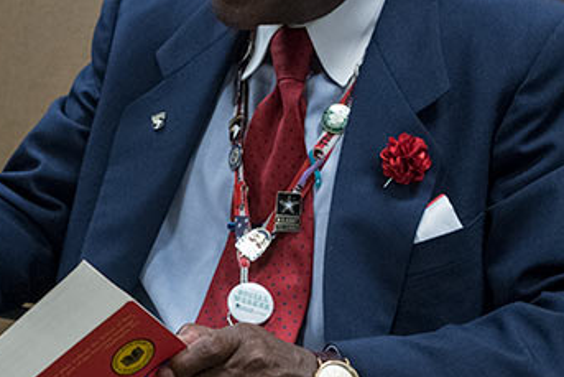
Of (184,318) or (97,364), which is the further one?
(184,318)

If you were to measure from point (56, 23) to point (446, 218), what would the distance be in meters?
1.43

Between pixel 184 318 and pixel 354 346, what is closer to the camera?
pixel 354 346

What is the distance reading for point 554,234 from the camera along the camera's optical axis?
146 cm

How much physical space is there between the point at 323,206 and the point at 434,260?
0.14 metres

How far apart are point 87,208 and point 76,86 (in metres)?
0.21

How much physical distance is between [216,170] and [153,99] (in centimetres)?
13

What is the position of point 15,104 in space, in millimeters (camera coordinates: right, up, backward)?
(-550, 173, -2787)

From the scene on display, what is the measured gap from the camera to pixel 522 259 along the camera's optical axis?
1.48 meters

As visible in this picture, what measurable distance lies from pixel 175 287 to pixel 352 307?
0.26 metres

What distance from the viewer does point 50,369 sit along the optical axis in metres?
1.08

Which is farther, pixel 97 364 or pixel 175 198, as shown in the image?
pixel 175 198

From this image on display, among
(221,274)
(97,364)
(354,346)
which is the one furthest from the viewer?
(221,274)

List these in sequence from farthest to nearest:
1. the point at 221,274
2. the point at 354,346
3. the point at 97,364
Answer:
the point at 221,274 > the point at 354,346 > the point at 97,364

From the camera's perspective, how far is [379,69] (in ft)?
5.17

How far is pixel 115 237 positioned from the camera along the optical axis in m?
1.64

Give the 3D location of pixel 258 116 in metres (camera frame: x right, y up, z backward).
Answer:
(-0.03, 0.09, -1.63)

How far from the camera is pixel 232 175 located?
1641 millimetres

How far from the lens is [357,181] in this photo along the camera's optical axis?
1525 millimetres

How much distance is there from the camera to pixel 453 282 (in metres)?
1.52

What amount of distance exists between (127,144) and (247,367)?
55 centimetres

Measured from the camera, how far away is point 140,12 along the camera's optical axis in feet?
5.95

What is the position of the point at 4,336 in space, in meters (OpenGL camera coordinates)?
(-0.22, -0.12, -1.09)
